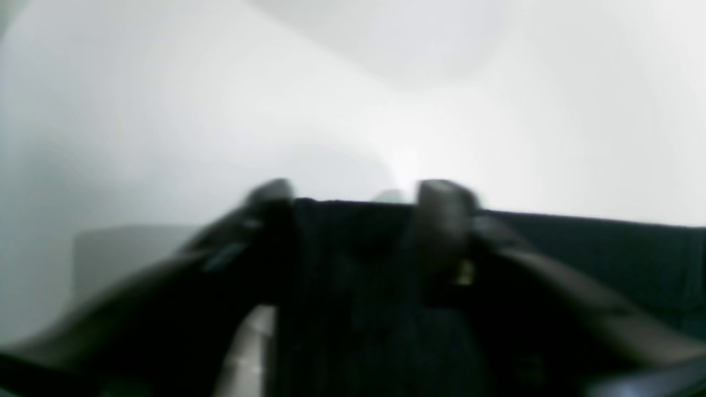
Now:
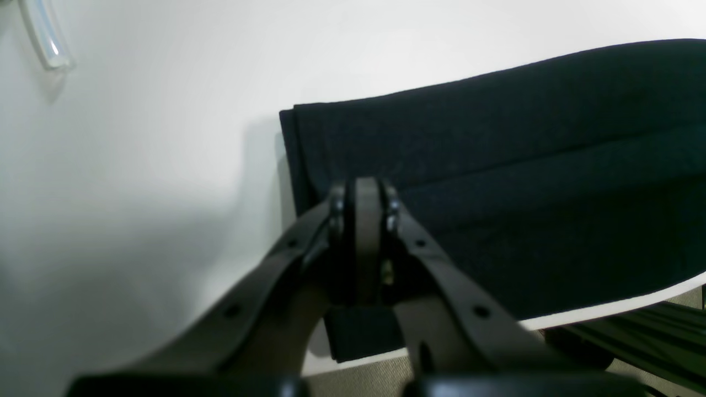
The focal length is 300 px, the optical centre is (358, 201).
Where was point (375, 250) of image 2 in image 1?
moved
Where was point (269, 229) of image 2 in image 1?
out of view
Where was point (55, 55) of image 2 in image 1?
out of view
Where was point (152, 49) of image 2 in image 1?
out of view
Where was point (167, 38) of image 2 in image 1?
out of view
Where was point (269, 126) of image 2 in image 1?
out of view
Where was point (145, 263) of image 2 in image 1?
out of view
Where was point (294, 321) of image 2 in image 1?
on the gripper
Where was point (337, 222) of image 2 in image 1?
on the gripper
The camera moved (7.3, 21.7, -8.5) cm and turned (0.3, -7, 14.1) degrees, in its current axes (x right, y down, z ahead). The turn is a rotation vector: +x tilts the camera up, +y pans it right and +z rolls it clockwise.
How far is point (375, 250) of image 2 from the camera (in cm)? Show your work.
Match in image 1: it moved, so can't triangulate
Depth by eye ≈ 9.9 cm
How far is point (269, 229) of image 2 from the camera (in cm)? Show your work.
Match in image 1: out of view, so can't triangulate
Depth by eye ≈ 19.7 cm
